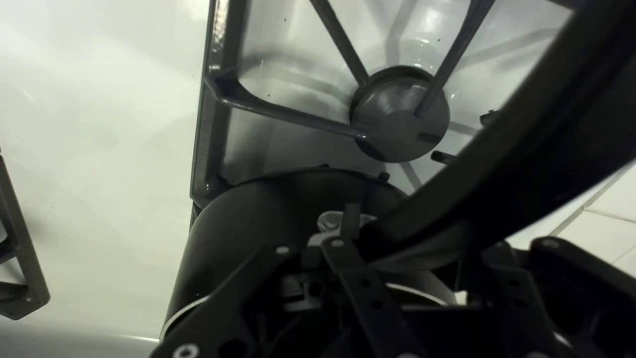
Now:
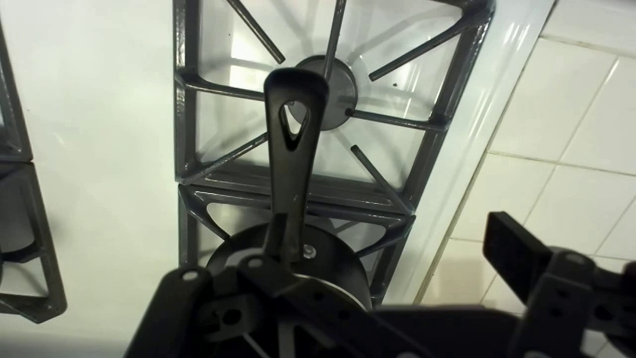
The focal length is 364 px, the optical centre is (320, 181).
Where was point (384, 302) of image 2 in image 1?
hidden
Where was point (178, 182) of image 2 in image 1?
[193, 200]
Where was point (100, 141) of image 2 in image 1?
[93, 142]
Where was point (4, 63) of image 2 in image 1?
out of view
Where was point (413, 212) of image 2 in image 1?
hidden
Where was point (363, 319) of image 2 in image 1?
on the gripper
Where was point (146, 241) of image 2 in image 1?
[147, 251]
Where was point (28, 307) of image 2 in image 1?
[5, 302]
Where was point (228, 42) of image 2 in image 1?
[282, 29]
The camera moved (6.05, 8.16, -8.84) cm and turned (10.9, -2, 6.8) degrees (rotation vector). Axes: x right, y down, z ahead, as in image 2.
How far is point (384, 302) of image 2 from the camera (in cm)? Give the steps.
Match in image 1: hidden, so can't triangulate
Depth ≈ 48.4 cm
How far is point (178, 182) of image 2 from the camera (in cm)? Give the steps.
Match in image 1: (193, 200)
Lens distortion: small
Without the rotation = (193, 200) rotated by (-10.9, 2, -6.8) degrees = (211, 285)
Shift in y = 285 - 182 = 103 px
Pixels from centre = 285 - 181 = 104 px
Depth = (focal length · move down - pixels from centre · move ahead) / shift = (364 · 8.16 - 104 · (-8.84)) / 103 = (2970.24 - (-919.36)) / 103 = 3889.6 / 103 = 37.8 cm
